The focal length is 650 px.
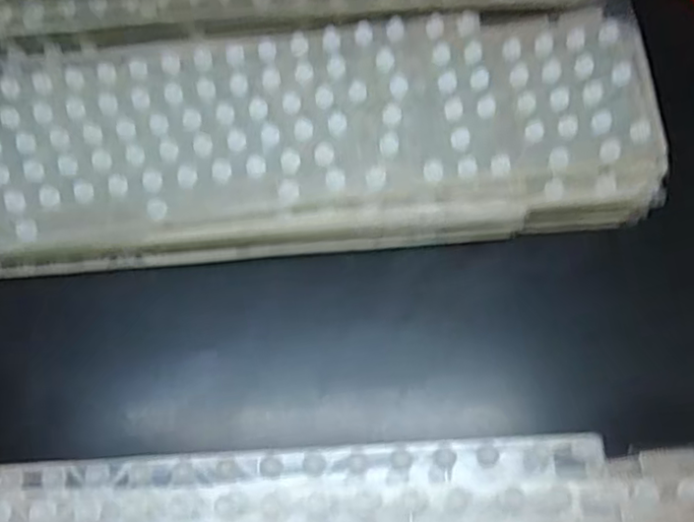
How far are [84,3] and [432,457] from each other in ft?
1.123

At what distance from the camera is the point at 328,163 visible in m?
0.364

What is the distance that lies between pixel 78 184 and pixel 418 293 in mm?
199

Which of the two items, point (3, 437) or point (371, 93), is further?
point (371, 93)

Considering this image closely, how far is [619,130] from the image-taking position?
14.74 inches

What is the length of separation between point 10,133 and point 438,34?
25.6cm

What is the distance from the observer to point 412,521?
0.835 ft

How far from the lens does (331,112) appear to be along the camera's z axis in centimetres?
38.0

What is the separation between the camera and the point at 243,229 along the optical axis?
0.364 meters

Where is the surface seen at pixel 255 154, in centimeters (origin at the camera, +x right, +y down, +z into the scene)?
(-5.1, -5.8, 37.2)

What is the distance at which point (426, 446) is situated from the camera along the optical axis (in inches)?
11.02

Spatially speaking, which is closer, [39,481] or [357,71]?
[39,481]

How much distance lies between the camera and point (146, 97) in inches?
15.48

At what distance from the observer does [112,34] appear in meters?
0.452

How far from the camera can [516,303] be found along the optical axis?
363 millimetres

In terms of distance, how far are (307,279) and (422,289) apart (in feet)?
0.215

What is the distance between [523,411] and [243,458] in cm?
15.2

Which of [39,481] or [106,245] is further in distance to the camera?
[106,245]

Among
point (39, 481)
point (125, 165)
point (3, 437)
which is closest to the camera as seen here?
point (39, 481)

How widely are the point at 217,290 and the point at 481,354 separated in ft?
0.503

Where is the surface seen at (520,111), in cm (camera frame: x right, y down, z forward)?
(9.8, -8.4, 38.3)

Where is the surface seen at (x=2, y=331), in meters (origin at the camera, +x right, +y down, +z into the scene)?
(-0.194, 0.040, 0.365)

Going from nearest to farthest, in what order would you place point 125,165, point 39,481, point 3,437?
point 39,481 < point 3,437 < point 125,165
